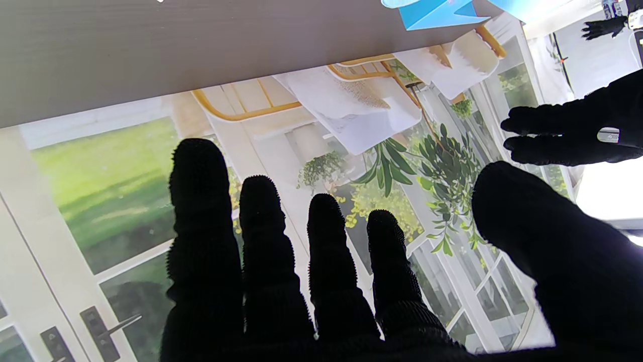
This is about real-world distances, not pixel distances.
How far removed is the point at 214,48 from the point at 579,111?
421mm

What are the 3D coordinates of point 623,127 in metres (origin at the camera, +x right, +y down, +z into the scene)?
(0.268, -0.046, 0.243)

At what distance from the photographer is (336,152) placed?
546 millimetres

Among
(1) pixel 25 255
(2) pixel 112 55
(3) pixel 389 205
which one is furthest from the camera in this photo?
(3) pixel 389 205

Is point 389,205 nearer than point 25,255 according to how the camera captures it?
No

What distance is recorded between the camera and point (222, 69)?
0.421 metres

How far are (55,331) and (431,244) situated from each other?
0.618 metres

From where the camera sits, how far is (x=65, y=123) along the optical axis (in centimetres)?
36.5

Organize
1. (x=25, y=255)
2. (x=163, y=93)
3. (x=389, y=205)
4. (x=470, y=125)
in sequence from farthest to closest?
(x=470, y=125) > (x=389, y=205) > (x=163, y=93) > (x=25, y=255)

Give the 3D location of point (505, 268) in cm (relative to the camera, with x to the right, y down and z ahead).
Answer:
(45.4, 23.0, 70.1)

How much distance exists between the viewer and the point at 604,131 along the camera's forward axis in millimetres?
257

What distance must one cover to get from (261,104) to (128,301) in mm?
361

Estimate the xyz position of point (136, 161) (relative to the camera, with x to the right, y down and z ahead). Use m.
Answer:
(-0.276, -0.025, 0.392)

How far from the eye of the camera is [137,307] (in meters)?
0.362

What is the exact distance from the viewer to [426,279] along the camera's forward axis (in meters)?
0.565

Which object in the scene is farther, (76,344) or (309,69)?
(309,69)

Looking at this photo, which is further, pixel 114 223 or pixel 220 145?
pixel 220 145

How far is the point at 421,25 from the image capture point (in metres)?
0.400

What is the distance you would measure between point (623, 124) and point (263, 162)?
44.4 centimetres

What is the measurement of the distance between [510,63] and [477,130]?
321 millimetres

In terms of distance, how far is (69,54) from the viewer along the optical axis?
0.251 m

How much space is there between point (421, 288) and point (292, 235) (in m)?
0.294

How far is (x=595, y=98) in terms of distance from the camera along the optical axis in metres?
0.271
